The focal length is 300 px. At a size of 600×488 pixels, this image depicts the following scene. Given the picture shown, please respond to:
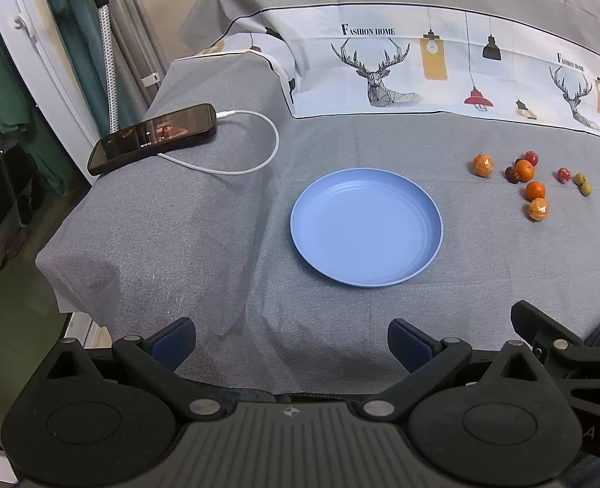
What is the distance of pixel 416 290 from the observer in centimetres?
34.0

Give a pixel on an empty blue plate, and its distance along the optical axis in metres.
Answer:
(366, 226), 0.404 metres

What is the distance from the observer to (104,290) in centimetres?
23.4

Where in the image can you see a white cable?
[261,166]

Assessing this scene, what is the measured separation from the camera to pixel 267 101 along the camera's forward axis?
1.479 feet

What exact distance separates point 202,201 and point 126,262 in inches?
3.87

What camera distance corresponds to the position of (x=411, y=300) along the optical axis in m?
0.34

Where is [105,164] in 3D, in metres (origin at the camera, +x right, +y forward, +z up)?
(-0.231, 0.289, 0.096)

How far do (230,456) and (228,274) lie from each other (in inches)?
10.20

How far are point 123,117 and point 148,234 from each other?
2.286 feet

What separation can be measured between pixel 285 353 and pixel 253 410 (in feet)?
0.93

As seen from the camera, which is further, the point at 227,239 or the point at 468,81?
the point at 468,81

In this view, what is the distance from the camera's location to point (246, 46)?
0.52 metres

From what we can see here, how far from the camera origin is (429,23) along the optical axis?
0.52 m

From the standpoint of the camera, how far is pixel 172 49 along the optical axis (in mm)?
817

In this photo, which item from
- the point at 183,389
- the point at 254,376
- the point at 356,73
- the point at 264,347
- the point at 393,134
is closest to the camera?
the point at 183,389

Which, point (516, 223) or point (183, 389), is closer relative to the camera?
point (183, 389)

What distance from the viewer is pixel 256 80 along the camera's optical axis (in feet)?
1.46

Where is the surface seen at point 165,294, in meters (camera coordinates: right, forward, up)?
(-0.115, 0.232, -0.043)

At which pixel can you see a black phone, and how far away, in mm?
[153,138], 305 mm
